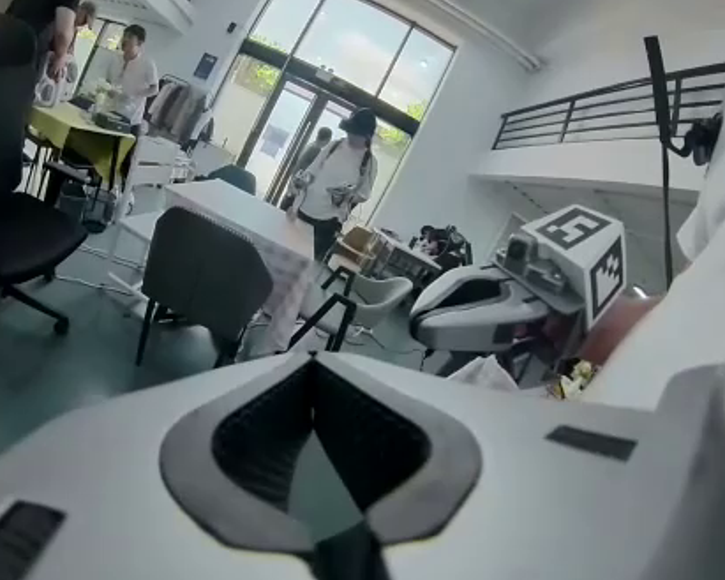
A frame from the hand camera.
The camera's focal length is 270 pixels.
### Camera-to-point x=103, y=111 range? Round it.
0.9 metres

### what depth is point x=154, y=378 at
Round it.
1.0 metres

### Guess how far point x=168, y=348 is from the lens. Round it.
1.1 metres

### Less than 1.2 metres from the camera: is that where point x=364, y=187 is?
no

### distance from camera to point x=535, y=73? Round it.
3.5 metres

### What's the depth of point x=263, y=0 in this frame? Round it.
2.6 metres

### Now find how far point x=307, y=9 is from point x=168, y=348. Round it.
5.4 metres

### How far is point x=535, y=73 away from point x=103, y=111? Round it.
6.2 metres

